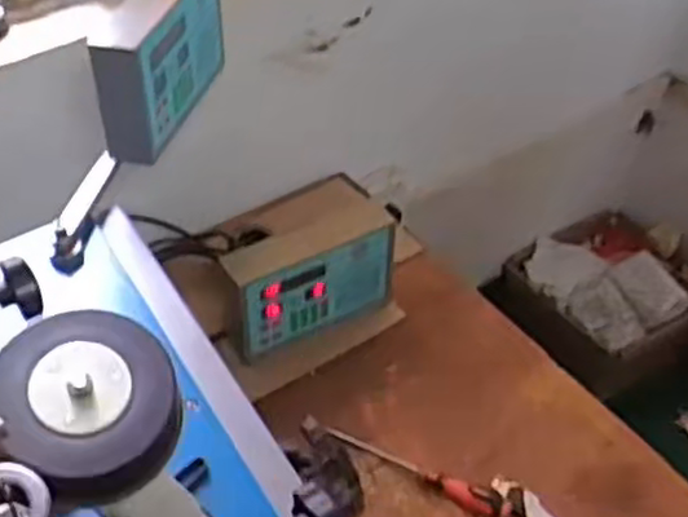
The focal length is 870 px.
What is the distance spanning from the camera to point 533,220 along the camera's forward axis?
1875 millimetres

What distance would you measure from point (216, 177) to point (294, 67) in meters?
0.193

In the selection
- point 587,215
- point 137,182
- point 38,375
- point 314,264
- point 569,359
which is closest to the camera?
point 38,375

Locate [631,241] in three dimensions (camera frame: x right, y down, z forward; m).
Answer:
(0.587, -0.036, 1.968)

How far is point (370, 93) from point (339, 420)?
50.2 cm

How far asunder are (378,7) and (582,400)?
0.590m

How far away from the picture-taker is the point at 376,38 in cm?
127.8

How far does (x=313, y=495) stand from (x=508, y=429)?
1.483 ft

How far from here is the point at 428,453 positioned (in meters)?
1.084

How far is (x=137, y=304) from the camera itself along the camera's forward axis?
0.894 metres

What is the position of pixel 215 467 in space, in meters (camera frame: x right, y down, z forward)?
(-0.122, 0.196, 0.806)

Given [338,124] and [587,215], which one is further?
[587,215]

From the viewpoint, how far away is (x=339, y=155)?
1.371 m

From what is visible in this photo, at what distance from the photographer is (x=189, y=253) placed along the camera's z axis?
3.987ft

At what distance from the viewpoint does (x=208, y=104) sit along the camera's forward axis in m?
1.253

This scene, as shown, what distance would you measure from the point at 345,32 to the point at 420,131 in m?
0.229

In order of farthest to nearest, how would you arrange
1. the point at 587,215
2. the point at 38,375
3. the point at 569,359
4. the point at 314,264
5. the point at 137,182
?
the point at 587,215
the point at 569,359
the point at 137,182
the point at 314,264
the point at 38,375

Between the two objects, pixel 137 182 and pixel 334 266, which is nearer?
pixel 334 266

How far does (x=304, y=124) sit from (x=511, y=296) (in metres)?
0.765

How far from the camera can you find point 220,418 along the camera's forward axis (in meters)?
0.829

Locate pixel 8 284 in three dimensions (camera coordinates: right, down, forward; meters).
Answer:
(-0.306, 0.024, 0.754)

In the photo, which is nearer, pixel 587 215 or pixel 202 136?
pixel 202 136

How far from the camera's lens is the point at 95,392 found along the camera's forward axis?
0.575 m
